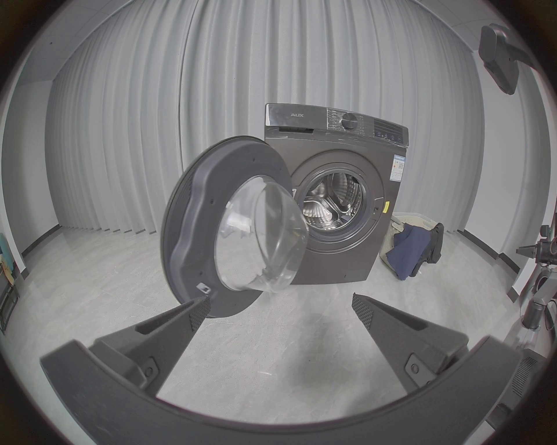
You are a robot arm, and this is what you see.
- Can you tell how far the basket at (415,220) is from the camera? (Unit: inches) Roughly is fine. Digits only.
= 37
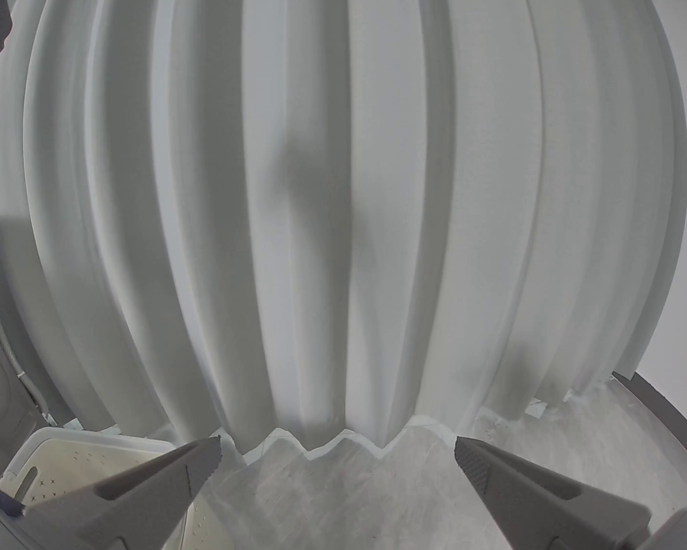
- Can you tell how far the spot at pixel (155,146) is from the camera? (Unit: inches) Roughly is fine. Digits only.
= 16
